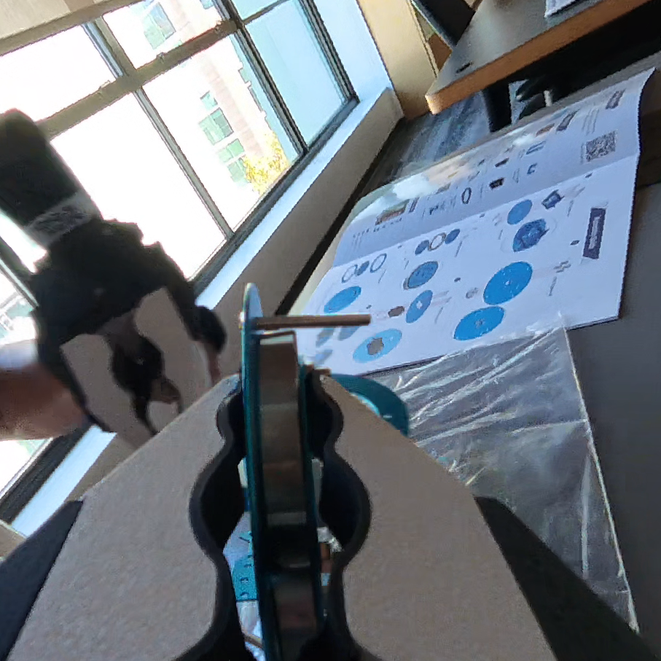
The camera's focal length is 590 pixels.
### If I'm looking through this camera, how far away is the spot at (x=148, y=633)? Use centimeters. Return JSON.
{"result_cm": 6.5}

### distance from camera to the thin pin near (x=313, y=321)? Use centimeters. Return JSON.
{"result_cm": 16.8}

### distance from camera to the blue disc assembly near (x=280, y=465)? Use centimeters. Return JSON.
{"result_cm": 11.9}

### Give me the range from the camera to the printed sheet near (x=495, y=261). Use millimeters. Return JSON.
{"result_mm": 468}

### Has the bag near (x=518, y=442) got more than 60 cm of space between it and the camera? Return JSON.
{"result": false}

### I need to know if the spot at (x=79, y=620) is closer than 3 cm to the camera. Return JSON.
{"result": false}

